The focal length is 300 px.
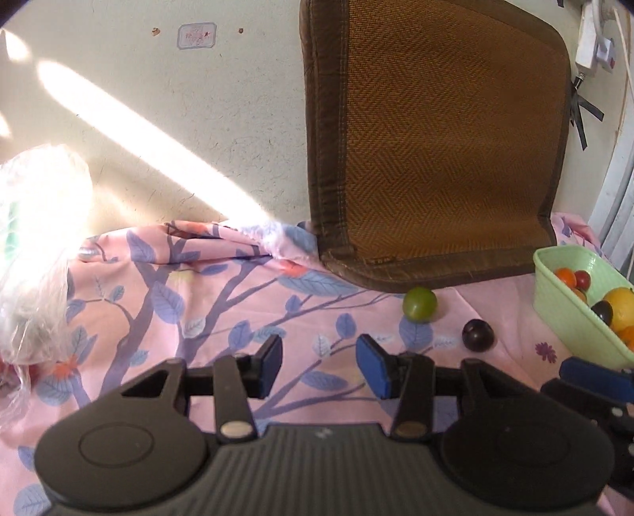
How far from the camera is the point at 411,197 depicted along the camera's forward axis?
1.034 feet

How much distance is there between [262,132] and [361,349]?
21.6 cm

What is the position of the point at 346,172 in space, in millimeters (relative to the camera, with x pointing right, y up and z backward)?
(23, 101, -284)

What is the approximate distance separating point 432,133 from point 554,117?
217 millimetres

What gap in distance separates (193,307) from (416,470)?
21.3 cm

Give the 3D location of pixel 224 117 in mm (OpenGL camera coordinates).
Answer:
(-90, 142, -233)

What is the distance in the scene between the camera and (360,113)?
248 millimetres

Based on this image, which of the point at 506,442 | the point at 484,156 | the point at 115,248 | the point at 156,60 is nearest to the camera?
the point at 506,442

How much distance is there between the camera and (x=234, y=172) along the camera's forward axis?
10.59 inches

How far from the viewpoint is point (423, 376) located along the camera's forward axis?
8.6 cm

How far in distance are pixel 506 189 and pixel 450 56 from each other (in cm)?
19.2

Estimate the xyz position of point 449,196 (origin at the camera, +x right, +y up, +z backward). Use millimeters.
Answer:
(149, 91, -320)

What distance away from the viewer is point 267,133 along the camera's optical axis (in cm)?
25.3

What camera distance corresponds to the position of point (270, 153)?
10.50 inches

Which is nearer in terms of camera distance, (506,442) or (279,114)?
(506,442)

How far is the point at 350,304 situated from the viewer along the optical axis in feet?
0.81

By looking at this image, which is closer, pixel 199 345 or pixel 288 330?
pixel 199 345

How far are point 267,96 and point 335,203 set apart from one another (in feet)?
0.42

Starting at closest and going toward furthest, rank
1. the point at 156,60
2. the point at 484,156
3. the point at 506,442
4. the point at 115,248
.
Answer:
1. the point at 506,442
2. the point at 156,60
3. the point at 115,248
4. the point at 484,156

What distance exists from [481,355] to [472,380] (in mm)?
147

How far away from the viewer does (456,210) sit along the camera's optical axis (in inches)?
13.02

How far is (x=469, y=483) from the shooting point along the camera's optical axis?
0.04m

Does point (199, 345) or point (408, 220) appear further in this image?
point (408, 220)
